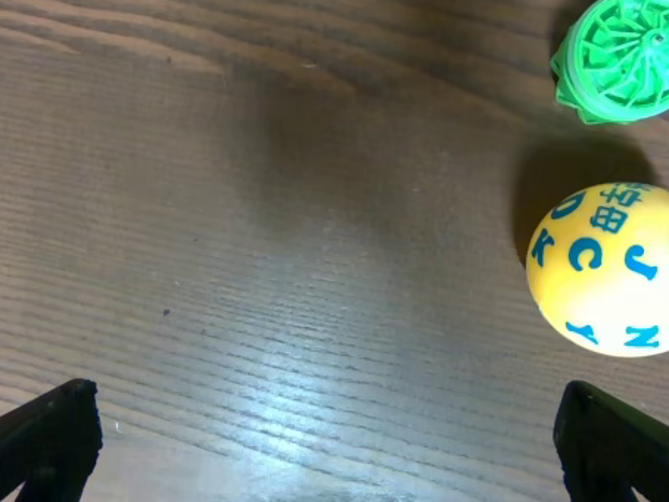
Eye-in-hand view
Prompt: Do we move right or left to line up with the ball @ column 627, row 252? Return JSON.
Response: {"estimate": "right"}

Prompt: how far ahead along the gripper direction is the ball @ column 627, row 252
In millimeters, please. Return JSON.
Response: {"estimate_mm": 69}

